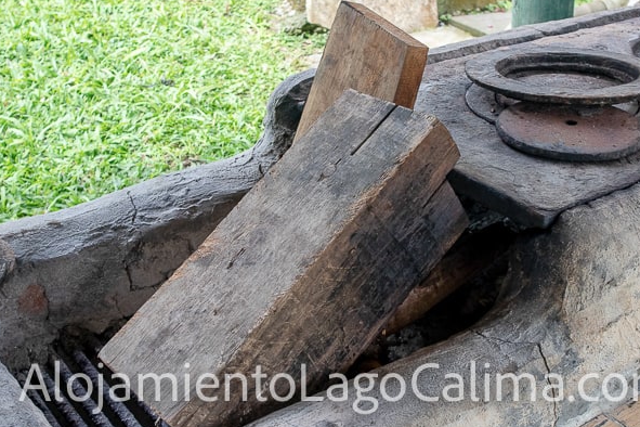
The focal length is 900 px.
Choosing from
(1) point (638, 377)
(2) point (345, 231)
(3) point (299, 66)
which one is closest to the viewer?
(2) point (345, 231)

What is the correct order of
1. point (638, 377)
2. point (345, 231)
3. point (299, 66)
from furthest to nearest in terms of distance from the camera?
point (299, 66) > point (638, 377) > point (345, 231)

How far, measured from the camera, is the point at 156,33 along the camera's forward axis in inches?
226

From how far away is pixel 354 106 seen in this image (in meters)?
2.14

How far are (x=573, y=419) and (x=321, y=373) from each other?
67cm

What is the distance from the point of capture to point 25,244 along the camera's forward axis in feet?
8.03

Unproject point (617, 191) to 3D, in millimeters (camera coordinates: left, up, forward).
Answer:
(-733, 55, 2186)

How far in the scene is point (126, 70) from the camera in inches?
204

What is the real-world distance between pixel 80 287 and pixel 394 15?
4446 mm

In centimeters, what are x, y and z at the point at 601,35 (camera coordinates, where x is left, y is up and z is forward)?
(-105, 66, 329)

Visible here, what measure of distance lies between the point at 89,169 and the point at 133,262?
171 centimetres

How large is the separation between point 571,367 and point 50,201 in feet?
8.31

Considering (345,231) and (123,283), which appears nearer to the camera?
(345,231)

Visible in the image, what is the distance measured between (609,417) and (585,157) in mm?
661

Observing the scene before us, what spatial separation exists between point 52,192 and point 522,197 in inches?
96.9

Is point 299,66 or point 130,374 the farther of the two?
point 299,66

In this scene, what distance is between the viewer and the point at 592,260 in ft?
6.82

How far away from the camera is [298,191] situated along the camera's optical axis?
2034 mm

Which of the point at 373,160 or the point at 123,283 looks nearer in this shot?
the point at 373,160

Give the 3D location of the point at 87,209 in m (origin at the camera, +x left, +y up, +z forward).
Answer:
(0.66, 0.01, 2.58)

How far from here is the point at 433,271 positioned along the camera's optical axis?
7.99ft

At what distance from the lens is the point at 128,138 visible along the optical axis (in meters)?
4.47

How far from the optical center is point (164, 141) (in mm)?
4470
